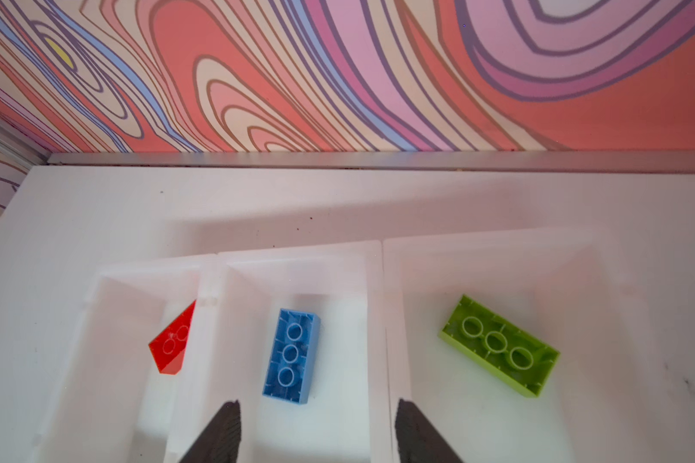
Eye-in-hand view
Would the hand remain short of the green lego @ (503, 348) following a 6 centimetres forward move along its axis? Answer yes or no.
yes
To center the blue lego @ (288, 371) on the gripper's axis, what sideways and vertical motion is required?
left: 1.8 centimetres, down: 9.4 centimetres
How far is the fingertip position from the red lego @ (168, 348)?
around 21.5 centimetres
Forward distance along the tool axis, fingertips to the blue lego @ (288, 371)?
around 10.3 centimetres
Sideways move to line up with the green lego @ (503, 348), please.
right: 12.7 centimetres
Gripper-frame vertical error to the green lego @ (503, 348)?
down: 5.0 centimetres
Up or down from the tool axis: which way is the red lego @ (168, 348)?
down
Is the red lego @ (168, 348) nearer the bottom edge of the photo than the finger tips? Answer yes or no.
no
